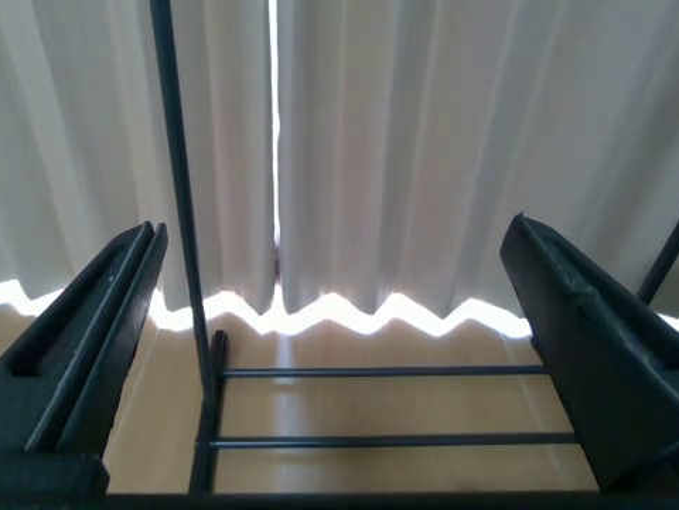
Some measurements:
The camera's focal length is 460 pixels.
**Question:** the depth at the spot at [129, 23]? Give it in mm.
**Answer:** About 755 mm

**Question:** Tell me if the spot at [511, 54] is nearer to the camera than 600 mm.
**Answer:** No

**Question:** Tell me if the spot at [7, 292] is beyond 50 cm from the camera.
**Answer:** Yes

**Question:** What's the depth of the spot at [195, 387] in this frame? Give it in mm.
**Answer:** About 964 mm

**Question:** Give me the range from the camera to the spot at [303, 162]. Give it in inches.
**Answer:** About 36.8 in

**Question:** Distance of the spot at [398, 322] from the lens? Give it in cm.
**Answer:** About 115.8 cm

